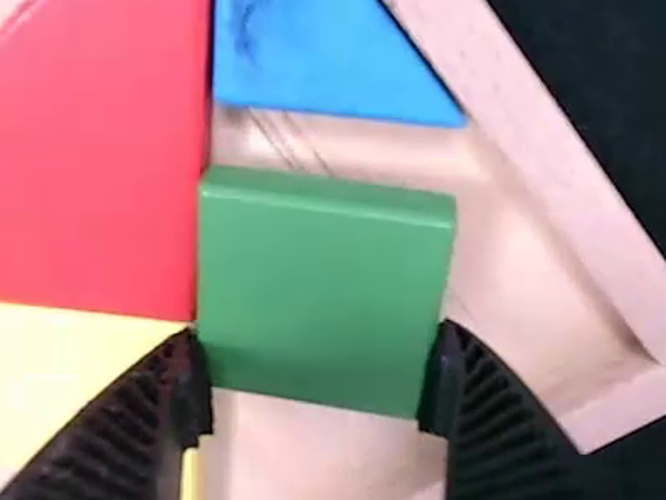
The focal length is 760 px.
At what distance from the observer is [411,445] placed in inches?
5.56

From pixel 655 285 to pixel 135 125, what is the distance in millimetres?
82

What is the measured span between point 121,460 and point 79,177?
4.1 centimetres

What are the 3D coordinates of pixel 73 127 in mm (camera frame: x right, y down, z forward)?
(-36, -17, 106)

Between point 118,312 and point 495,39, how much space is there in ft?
0.230

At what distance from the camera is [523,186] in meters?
0.117

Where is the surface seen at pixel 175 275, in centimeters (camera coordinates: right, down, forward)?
(-2.4, 0.4, 11.7)

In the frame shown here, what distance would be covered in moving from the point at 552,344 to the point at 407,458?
0.035 m

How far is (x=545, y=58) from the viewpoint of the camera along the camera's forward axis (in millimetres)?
109

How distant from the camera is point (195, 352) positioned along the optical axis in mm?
116

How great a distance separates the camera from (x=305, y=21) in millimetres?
97

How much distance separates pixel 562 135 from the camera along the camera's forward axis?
0.355 ft

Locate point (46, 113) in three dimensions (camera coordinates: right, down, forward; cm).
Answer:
(-4.0, -1.9, 10.5)

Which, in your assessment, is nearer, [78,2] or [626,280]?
[78,2]

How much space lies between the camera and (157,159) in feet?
0.354

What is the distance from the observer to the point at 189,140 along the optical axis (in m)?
0.106

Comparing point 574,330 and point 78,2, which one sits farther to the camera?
point 574,330

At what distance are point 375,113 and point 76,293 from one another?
0.056 m

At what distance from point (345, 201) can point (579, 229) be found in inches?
1.47

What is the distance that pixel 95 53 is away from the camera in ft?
0.331

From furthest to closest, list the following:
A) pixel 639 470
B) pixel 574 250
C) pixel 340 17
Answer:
pixel 639 470
pixel 574 250
pixel 340 17

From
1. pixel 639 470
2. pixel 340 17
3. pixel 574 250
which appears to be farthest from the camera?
pixel 639 470

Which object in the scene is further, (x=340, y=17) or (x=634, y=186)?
(x=634, y=186)
